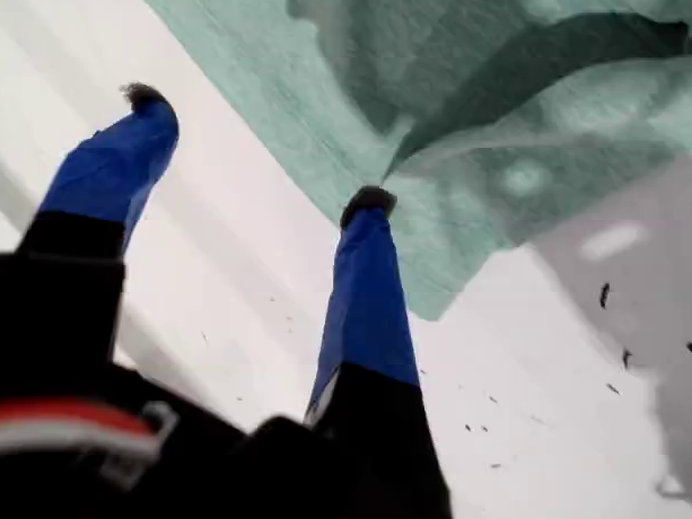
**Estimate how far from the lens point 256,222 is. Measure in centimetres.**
29.9 centimetres

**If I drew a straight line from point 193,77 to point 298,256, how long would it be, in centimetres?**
10.3 centimetres

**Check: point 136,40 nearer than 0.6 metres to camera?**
yes

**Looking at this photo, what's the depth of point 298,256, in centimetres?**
29.4 centimetres

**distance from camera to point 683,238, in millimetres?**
198 millimetres

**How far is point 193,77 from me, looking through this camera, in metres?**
0.267 metres

